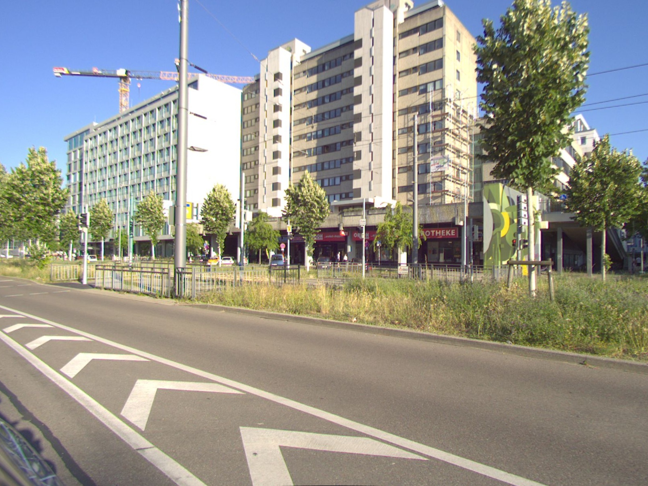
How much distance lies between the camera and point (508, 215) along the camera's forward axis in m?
36.3

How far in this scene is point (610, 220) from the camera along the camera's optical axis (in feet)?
53.9

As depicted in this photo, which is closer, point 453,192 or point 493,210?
point 493,210

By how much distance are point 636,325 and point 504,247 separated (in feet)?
107

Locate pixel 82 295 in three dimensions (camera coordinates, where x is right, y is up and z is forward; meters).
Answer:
(-8.37, -1.78, 14.27)

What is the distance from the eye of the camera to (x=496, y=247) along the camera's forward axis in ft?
121

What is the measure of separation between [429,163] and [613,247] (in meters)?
23.6

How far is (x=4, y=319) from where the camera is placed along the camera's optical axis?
925 cm

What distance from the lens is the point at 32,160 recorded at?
79.7ft

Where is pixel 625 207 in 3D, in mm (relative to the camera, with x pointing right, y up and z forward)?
(12262, 1422, 16078)

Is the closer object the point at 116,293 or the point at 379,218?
the point at 116,293

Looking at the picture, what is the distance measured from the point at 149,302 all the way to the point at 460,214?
32.8m

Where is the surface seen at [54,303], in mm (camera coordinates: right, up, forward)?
(-7915, -1746, 12131)

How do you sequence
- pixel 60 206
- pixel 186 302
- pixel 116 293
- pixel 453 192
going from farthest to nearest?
pixel 453 192
pixel 60 206
pixel 116 293
pixel 186 302

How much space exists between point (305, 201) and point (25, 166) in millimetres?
16125

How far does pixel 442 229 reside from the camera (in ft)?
156

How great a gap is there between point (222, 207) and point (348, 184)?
33431mm

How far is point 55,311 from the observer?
412 inches

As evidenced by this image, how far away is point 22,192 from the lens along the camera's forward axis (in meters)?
23.6

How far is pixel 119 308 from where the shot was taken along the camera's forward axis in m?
10.9

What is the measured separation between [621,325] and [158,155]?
3370 inches

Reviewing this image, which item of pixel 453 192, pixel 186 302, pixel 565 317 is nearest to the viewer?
pixel 565 317

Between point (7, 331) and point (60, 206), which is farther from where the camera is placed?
point (60, 206)
